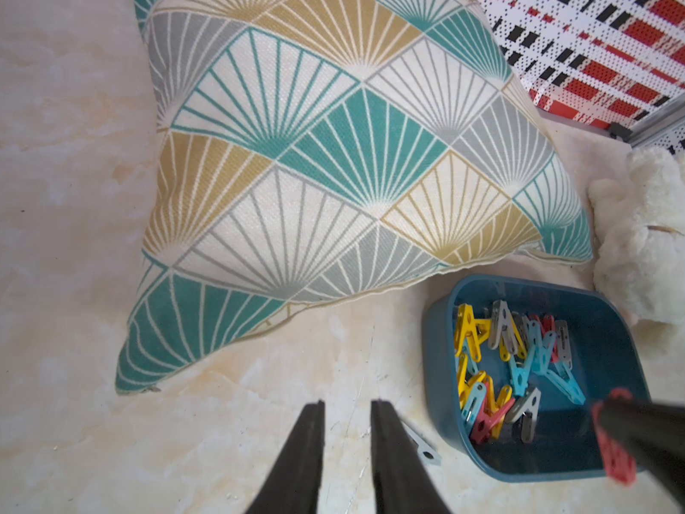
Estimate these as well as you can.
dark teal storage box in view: Yep.
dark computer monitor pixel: Not in frame.
